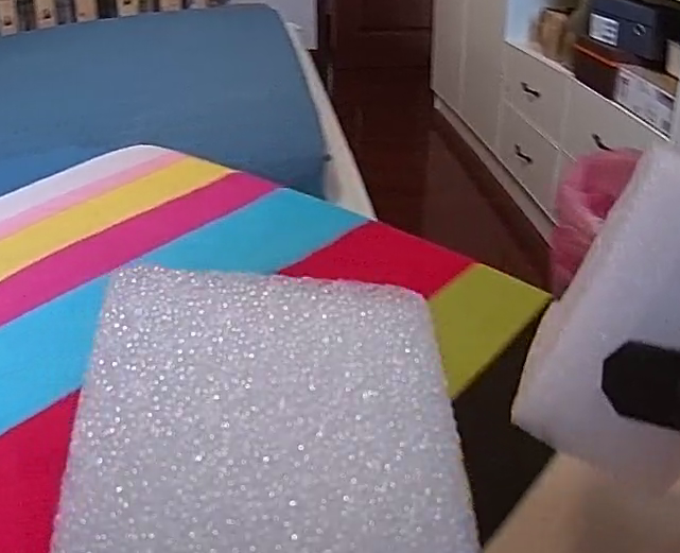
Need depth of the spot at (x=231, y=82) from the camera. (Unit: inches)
44.9in
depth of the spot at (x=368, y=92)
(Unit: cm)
339.7cm
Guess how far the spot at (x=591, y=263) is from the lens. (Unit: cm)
15.5cm
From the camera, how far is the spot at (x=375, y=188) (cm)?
230.5cm
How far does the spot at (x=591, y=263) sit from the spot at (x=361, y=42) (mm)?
3834mm
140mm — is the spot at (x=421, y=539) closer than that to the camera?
yep
